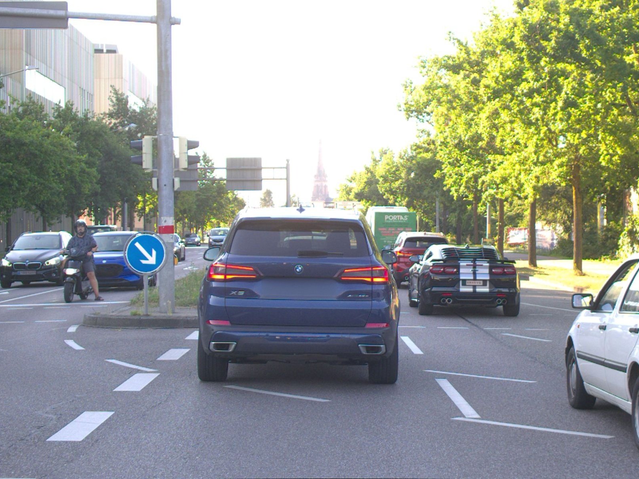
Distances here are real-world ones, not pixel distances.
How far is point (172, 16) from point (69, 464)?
53.7ft

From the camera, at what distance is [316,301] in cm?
1228

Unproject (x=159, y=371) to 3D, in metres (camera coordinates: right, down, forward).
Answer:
(-1.71, 1.40, 14.63)

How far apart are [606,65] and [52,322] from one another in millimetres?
18832

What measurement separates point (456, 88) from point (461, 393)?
43398 mm

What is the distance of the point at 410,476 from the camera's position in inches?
342

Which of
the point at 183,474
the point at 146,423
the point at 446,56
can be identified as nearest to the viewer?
the point at 183,474

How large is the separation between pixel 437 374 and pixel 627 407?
4.77 m

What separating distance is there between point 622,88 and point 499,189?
27.1 metres

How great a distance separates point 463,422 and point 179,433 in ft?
7.69

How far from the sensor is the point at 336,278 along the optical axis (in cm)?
1224

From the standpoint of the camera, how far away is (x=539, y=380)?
47.6 ft

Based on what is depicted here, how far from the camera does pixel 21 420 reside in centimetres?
1106

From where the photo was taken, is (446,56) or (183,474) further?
(446,56)

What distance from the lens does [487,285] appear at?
24.5 meters

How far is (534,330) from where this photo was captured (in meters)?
22.3

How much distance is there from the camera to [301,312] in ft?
40.0

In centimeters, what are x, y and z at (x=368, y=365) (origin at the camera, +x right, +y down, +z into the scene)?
(44, 112, 1228)

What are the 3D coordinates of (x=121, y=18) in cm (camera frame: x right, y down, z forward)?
(-354, -393, 2447)

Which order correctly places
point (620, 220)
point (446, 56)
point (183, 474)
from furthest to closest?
point (620, 220) > point (446, 56) > point (183, 474)

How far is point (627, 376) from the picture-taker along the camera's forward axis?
9.97 meters

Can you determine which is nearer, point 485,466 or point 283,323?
point 485,466

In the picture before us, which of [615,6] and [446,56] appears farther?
[446,56]
